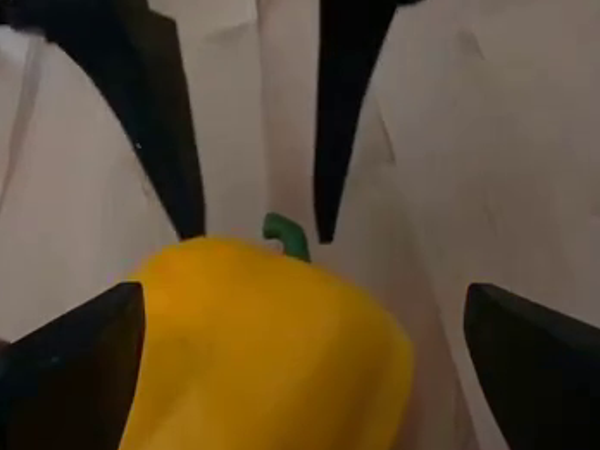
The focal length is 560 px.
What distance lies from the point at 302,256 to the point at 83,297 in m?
0.099

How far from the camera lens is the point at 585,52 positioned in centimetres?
21.9

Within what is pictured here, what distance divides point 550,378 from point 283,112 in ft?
0.586

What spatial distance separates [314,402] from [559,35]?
18.5cm

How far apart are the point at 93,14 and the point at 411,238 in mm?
123

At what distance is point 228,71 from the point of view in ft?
0.873

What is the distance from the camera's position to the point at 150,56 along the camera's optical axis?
14.7cm

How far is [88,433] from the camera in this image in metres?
0.079

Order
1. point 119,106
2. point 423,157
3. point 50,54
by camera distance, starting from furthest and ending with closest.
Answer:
point 50,54, point 423,157, point 119,106

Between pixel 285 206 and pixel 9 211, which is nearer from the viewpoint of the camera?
pixel 285 206

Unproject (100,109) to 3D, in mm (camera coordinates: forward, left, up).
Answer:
(276, 101, 59)

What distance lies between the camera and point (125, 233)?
0.229m

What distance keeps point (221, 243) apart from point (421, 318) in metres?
0.077

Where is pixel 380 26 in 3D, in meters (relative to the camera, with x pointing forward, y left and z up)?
(0.134, -0.019, 0.047)

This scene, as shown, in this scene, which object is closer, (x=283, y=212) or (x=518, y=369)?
(x=518, y=369)

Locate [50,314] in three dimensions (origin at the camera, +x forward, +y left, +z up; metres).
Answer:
(0.218, 0.100, -0.036)

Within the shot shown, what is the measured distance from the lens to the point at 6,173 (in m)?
0.270

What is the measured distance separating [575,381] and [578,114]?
0.506ft

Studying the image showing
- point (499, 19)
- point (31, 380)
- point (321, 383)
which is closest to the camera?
point (31, 380)

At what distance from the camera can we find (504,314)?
0.096 meters

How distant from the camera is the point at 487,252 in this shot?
0.187 metres

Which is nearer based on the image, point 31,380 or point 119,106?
point 31,380

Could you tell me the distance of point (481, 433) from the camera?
0.160 m
